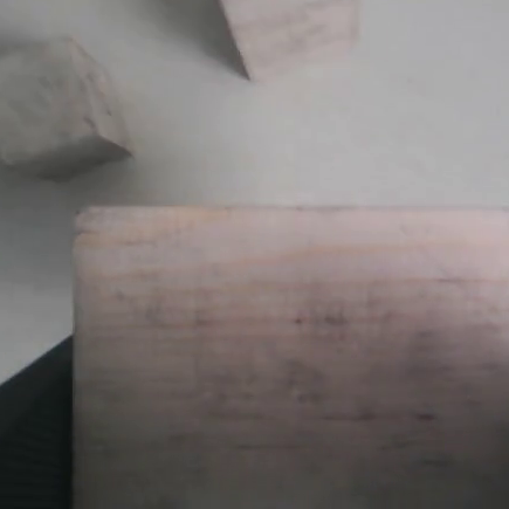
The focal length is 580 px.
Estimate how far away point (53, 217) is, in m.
0.26
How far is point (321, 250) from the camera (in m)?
0.09
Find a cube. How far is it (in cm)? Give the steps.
Position in the image: (49, 98)
Endpoints: (33, 46), (72, 175)
Apparent size = sqrt((72 - 33)^2 + (175 - 46)^2) = 135 px
Actual size ≈ 5.4 cm
Depth = focal length * actual size / apparent size = 580 * 5.4 / 135 = 23.2 cm
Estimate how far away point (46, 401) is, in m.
0.08
